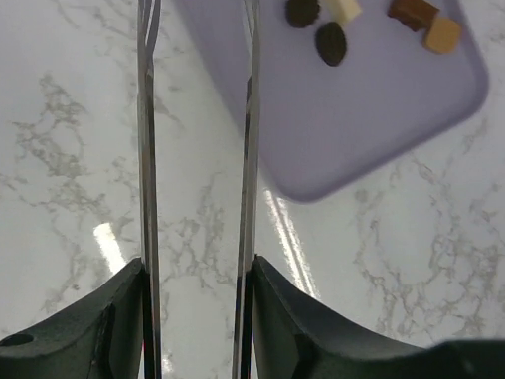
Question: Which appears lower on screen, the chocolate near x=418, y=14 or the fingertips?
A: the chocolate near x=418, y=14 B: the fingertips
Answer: B

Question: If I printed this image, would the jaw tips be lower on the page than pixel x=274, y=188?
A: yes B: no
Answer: A

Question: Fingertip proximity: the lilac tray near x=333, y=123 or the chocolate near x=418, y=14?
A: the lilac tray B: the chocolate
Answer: A

